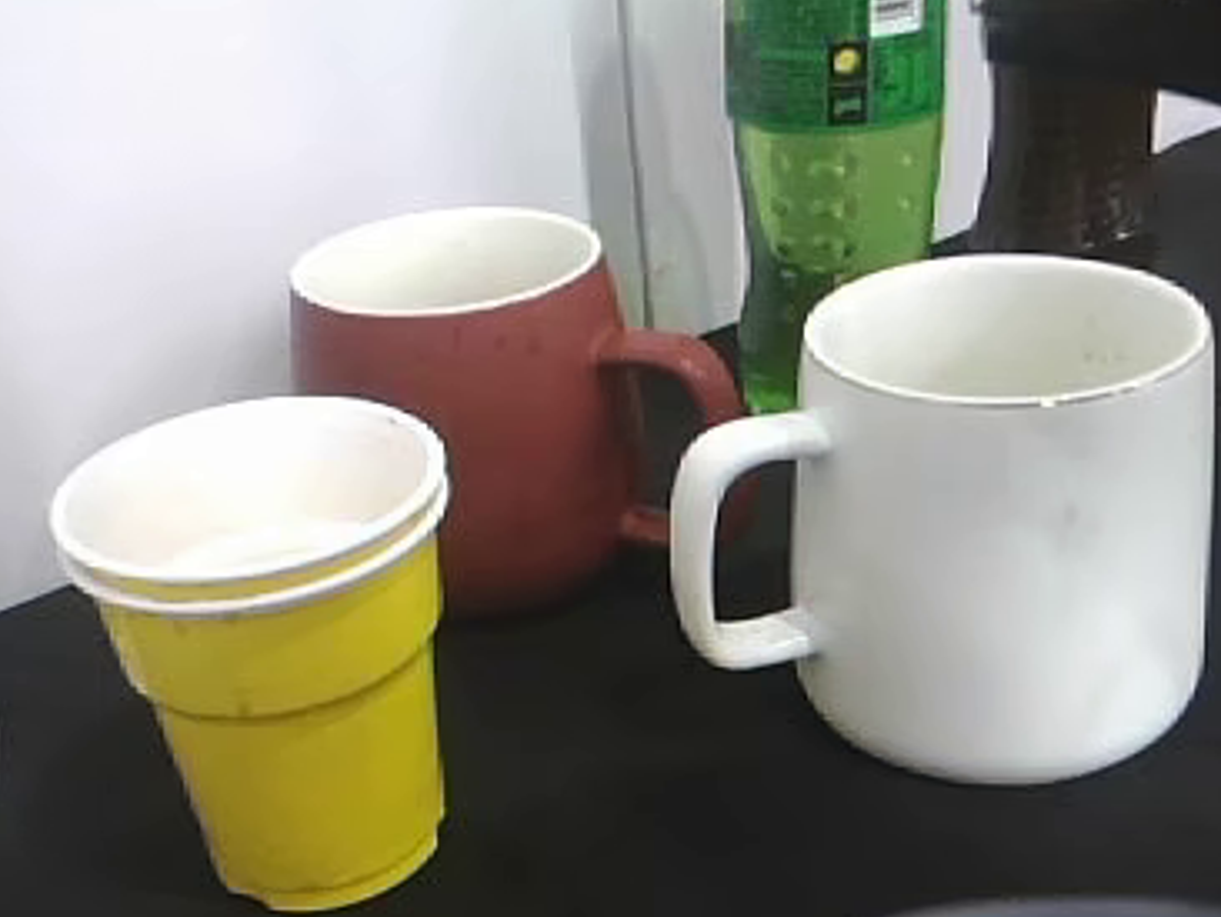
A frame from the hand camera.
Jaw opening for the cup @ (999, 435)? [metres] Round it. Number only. 0.11
